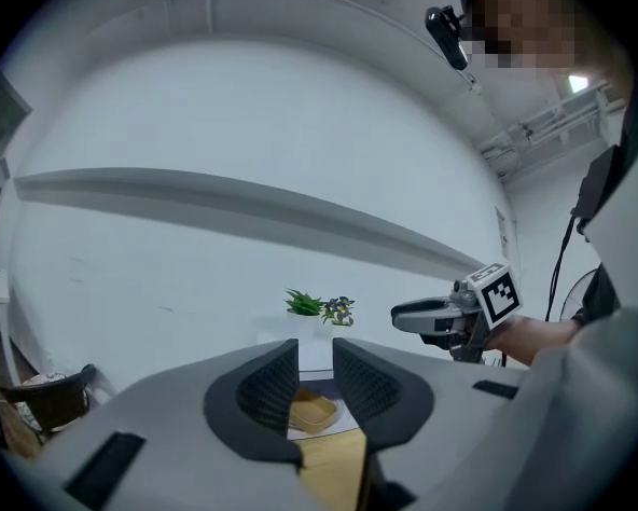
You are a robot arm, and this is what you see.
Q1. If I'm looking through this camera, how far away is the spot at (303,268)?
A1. 67.6 centimeters

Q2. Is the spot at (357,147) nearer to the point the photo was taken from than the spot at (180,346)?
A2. no

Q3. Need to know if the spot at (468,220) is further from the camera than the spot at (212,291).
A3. yes

